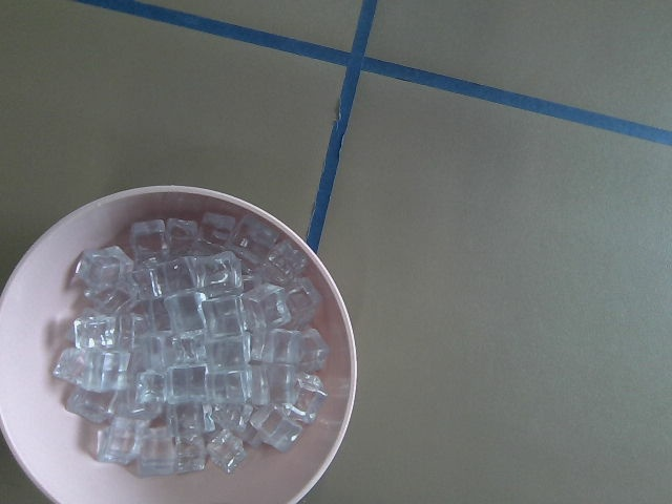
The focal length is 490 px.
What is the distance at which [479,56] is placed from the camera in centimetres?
35.5

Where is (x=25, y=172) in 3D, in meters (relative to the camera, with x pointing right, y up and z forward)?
(-0.229, 0.057, 0.356)

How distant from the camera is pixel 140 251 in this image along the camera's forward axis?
30.6 cm

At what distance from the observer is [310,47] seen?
35.3cm

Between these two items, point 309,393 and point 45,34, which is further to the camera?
point 45,34

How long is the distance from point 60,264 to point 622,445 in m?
0.420

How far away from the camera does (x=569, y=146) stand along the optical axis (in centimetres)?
36.0

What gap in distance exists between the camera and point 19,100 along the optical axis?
35.3cm

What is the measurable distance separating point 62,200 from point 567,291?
0.383 metres

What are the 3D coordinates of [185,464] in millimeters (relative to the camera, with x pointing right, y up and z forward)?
(-100, -141, 320)

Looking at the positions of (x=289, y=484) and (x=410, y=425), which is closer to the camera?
(x=289, y=484)

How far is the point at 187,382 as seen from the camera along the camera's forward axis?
0.310 meters

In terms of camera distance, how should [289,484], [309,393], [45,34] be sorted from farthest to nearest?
[45,34], [309,393], [289,484]

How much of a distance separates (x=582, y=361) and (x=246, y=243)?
268mm

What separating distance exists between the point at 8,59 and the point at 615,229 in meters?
0.465

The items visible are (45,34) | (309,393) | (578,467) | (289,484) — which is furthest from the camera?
(578,467)

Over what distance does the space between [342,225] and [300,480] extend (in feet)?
0.570

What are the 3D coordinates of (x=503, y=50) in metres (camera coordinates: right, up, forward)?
(0.122, 0.146, 0.355)

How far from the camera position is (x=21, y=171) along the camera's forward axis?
356 millimetres

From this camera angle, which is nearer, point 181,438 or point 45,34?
point 181,438

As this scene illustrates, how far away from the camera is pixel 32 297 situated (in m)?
0.282

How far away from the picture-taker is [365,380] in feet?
1.207

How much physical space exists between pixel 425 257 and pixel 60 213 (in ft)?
0.894
